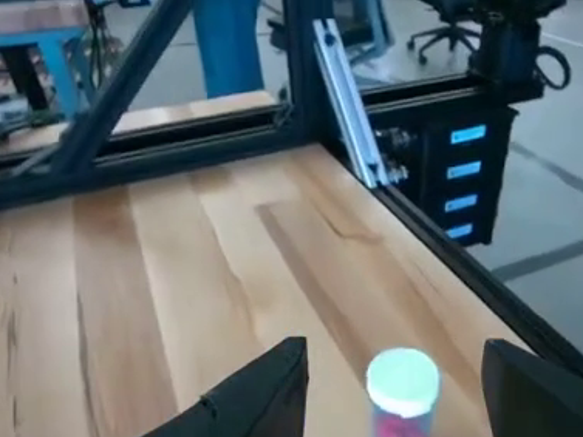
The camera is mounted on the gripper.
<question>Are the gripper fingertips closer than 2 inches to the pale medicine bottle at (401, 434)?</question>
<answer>No</answer>
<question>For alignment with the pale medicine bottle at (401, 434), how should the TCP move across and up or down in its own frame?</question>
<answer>Right: 0.2 inches and down: 2.7 inches</answer>
